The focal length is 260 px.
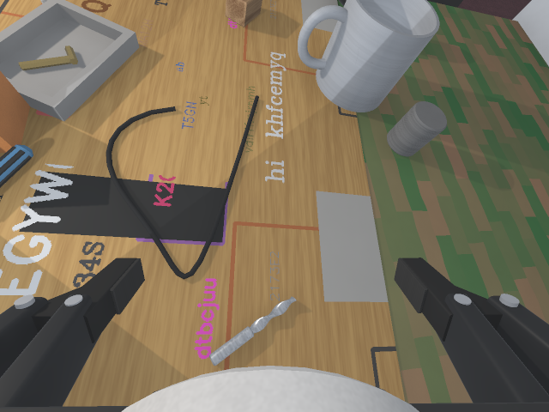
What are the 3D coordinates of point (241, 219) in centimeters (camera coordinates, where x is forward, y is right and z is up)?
(21.6, -2.7, -1.1)

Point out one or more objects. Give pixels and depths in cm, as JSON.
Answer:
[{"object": "cylinder", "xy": [416, 129], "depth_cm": 25.4}, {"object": "hex key", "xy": [51, 61], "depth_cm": 22.5}, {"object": "block", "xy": [243, 10], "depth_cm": 29.5}, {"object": "mug", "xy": [368, 48], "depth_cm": 23.4}, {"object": "tray", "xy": [51, 42], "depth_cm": 23.9}]

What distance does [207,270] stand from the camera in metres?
0.19

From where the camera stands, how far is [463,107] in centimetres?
34.9

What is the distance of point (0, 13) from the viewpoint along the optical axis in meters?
0.24

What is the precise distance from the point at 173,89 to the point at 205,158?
82 millimetres

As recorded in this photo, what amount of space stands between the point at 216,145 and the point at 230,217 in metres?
0.07

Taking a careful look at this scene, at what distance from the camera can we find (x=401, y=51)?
0.756ft

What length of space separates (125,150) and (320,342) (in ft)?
0.71

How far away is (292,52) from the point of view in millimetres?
313

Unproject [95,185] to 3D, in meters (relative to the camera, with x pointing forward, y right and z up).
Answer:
(0.200, -0.137, 0.015)

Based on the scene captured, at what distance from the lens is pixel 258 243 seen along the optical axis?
21.1cm

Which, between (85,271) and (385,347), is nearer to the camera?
(85,271)

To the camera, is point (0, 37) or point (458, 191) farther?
point (458, 191)

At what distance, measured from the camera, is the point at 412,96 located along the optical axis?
0.33 metres

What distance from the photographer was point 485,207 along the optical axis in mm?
285

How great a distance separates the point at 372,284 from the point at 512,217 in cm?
20.0

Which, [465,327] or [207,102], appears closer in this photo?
[465,327]
